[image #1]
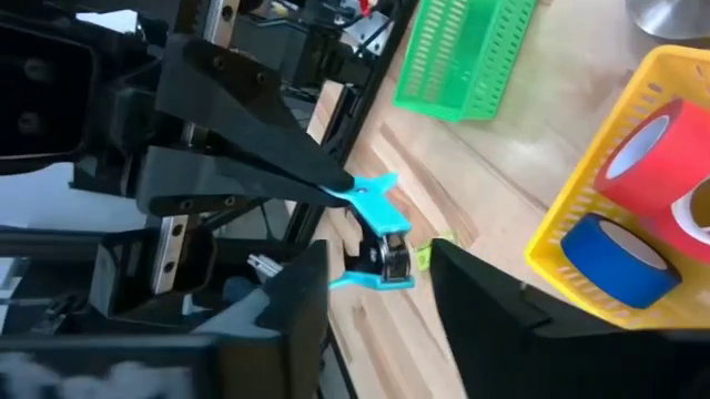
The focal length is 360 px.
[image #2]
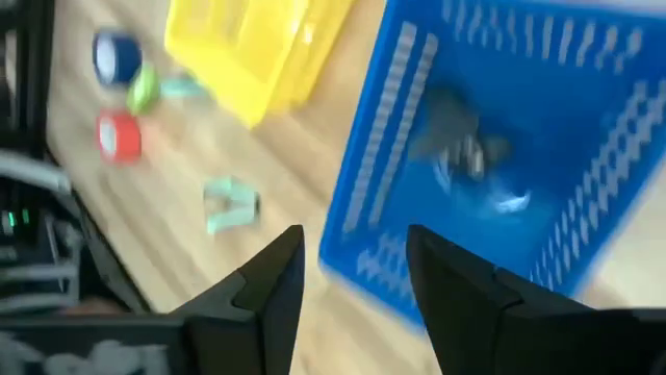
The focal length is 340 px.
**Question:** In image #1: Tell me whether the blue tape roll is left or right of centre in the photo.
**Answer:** Right

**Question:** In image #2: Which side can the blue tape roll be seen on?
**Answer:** Left

